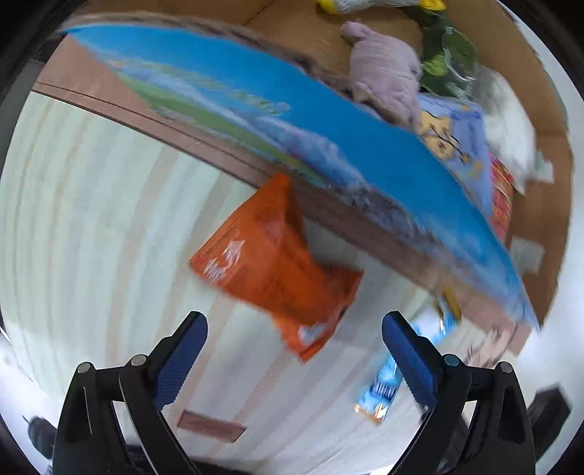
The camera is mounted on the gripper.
Could you estimate how far point <263, 176> is from the camera? Reply in plain English. Looks like 143 millimeters.
Find the difference in distance from the camera, point <371, 338> versus point <244, 226>. Reply in plain English. My estimate is 69 millimeters.
How far back from the lens is point <256, 405>? Reply in plain English. 185 millimeters from the camera.
which is nearer, point <275, 339> or point <239, 156>
Reply in plain English. Point <239, 156> is nearer.
Is distance camera to point <345, 253> smaller than 100 millimeters? no
Work out how far point <371, 338> is from point <263, 176>. Reply in plain English. The distance is about 169 millimeters.
